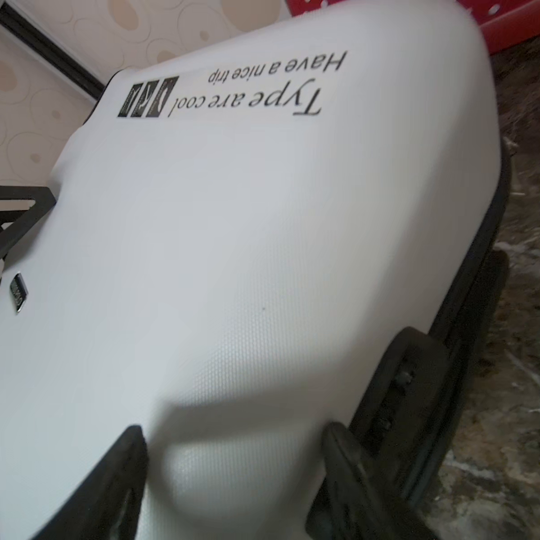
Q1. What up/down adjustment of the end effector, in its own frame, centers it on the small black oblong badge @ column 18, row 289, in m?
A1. Down: 0.043 metres

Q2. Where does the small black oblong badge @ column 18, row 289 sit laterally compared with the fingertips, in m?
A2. Left: 0.187 metres

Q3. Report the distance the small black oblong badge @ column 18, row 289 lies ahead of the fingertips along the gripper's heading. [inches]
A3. 6.3 inches

